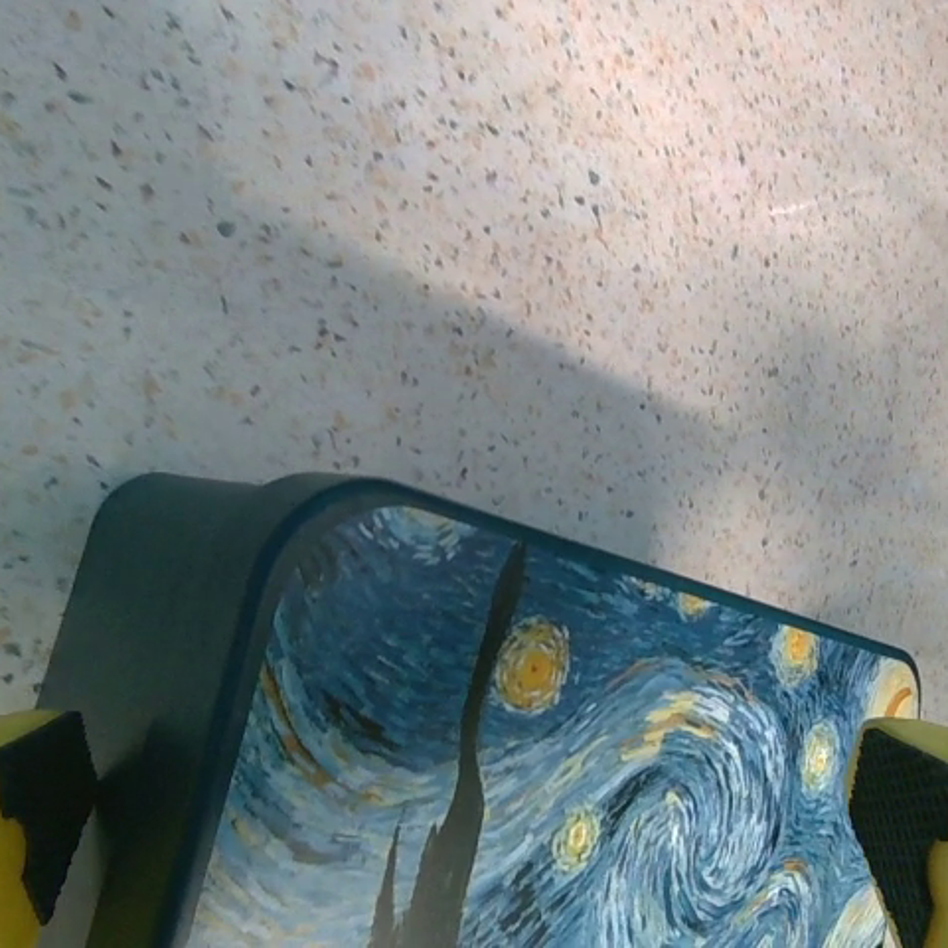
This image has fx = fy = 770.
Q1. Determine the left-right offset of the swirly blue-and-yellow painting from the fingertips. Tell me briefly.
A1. About 0.006 m right.

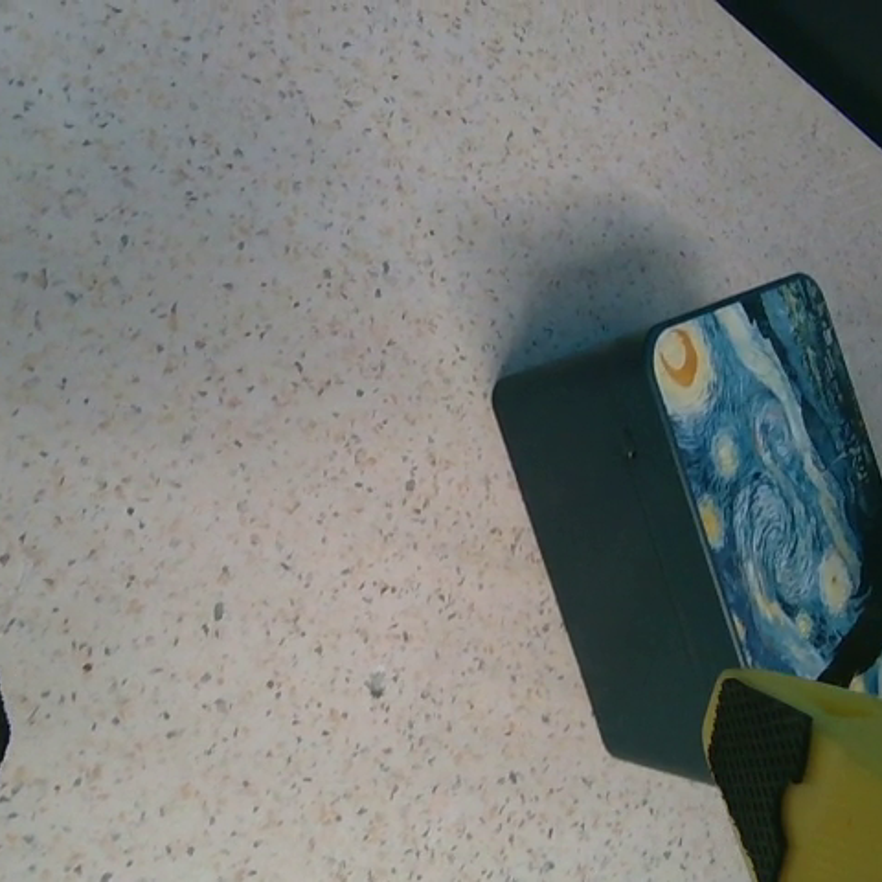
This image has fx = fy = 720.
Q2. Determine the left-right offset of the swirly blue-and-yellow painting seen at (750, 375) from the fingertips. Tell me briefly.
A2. About 0.143 m right.

